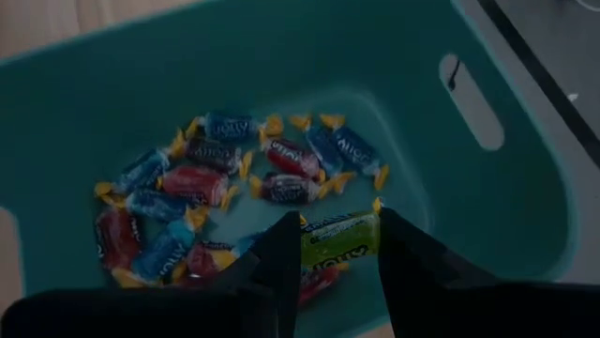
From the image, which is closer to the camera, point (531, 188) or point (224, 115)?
point (531, 188)

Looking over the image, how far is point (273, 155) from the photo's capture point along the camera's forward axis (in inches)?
6.74

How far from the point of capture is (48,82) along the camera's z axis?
126mm

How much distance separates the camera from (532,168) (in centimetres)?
11.1

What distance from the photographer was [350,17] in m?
0.151

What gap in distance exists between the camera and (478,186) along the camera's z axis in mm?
134

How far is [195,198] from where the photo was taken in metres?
0.169

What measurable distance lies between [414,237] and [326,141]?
104 mm

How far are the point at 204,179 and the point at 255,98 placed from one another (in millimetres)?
56

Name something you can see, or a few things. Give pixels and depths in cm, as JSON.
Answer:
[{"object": "green wrapped candy", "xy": [339, 237], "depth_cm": 9.6}]

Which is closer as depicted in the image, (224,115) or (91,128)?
(91,128)

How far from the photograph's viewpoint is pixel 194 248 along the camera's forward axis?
0.511ft

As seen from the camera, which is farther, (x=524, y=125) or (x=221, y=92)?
(x=221, y=92)

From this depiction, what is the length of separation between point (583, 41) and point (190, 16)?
165.4 centimetres

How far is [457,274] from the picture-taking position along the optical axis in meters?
0.061

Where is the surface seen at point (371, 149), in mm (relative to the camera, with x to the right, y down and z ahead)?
(40, -12, 175)

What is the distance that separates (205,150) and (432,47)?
129 mm

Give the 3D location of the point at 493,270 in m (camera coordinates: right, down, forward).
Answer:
(0.072, 0.038, 0.114)
